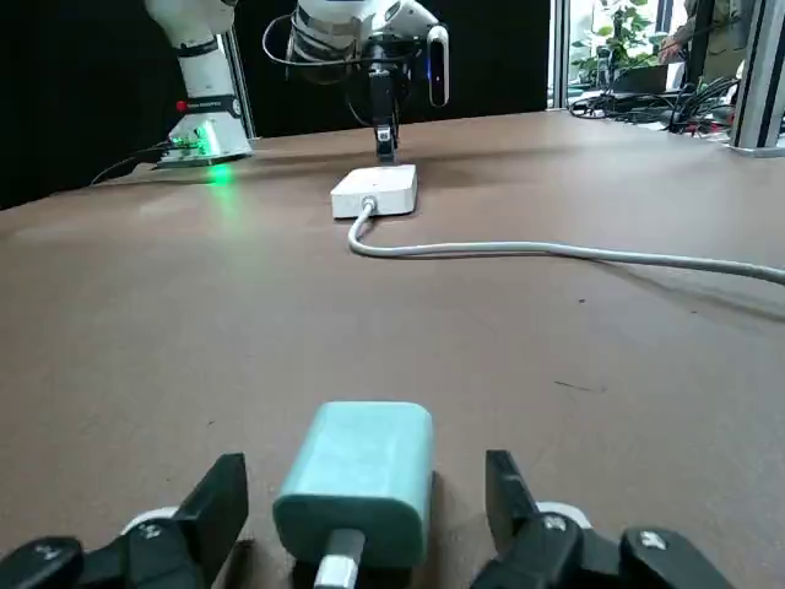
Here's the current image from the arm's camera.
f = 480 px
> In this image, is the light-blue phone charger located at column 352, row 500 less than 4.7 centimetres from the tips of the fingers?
Yes
